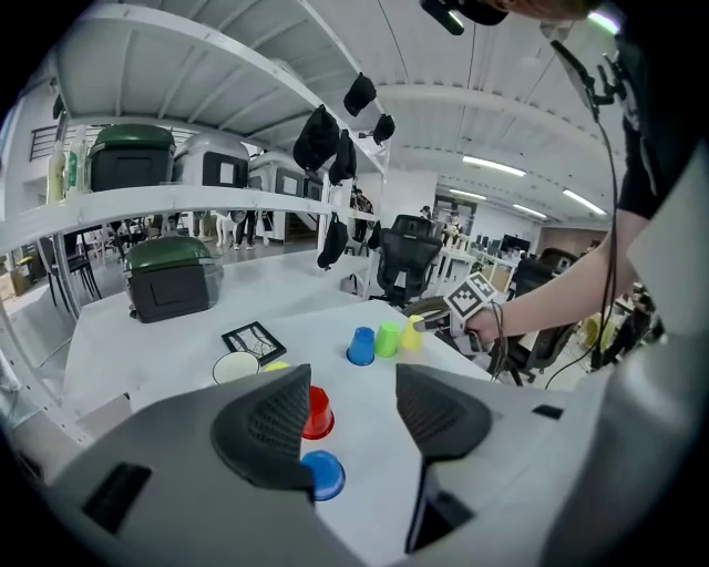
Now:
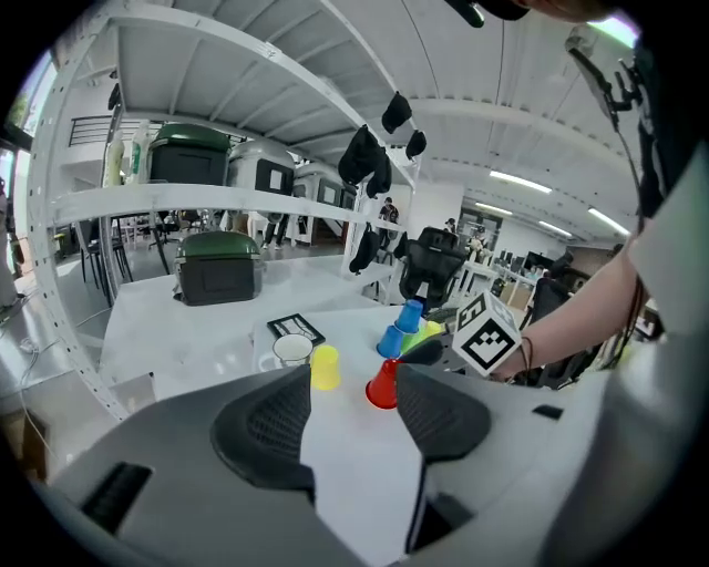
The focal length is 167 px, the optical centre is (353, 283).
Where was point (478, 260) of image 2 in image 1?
[454, 246]
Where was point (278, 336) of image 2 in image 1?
[231, 351]
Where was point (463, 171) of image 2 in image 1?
[436, 157]
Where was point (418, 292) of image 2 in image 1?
[396, 283]
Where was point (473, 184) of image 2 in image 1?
[446, 170]
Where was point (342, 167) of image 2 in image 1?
[297, 152]
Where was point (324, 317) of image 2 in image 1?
[287, 323]
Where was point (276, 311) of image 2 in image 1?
[235, 320]
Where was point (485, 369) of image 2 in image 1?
hidden
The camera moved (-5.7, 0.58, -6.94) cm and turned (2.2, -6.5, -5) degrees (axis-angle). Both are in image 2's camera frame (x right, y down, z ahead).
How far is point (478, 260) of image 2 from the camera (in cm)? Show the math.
Same point in image 1: (454, 246)
Lens distortion: too large to triangulate
Depth ~ 226.6 cm
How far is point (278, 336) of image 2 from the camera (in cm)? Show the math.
Same point in image 1: (231, 351)
Lens distortion: too large to triangulate
Depth ~ 43.1 cm
